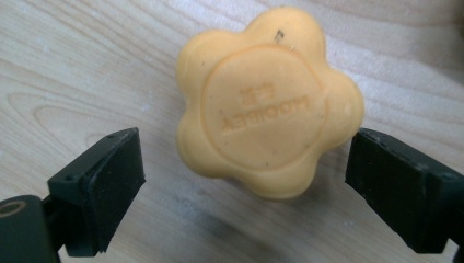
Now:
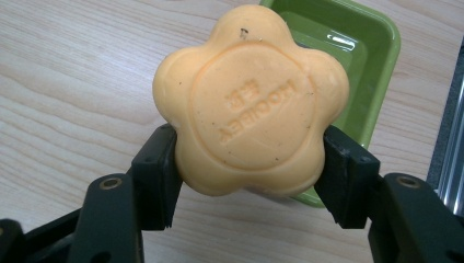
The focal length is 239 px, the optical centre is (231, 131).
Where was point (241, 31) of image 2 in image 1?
moved
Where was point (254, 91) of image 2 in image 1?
moved
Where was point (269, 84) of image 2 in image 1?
moved
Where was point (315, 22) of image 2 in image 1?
out of view
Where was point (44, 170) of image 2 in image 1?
[166, 34]
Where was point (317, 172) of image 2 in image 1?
on the gripper
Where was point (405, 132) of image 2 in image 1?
out of view
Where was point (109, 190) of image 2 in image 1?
on the gripper
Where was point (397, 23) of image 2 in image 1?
out of view
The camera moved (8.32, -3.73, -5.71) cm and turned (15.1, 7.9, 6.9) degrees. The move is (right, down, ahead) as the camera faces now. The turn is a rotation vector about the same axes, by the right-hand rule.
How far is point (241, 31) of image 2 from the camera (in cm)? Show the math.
In image 1: it moved, so can't triangulate
Estimated depth: about 6.9 cm
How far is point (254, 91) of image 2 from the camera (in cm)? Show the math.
In image 1: it moved, so can't triangulate
Estimated depth: about 7.0 cm
